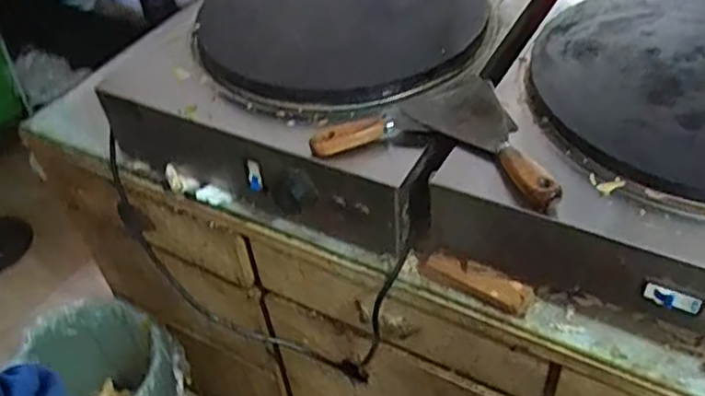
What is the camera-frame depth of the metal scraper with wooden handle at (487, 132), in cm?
69.1
